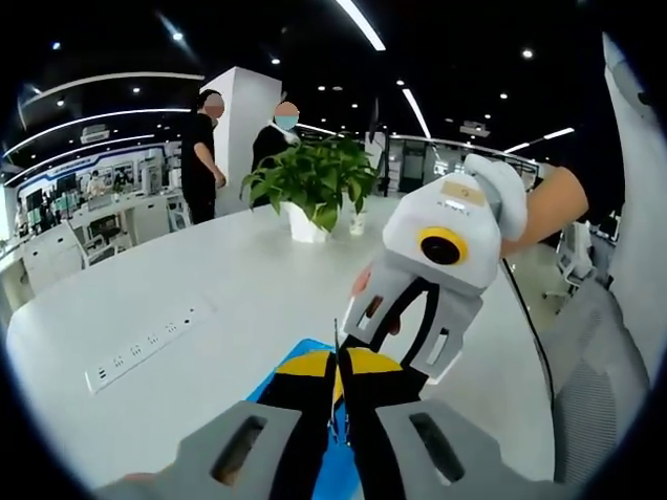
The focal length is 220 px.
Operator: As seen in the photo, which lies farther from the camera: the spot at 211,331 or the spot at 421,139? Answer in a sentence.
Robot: I'd go with the spot at 421,139.
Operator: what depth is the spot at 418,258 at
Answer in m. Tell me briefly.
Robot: Approximately 0.12 m.
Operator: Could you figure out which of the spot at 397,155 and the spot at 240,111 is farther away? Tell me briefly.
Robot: The spot at 397,155, by depth.
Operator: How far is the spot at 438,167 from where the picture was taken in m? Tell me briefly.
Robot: Approximately 4.98 m.
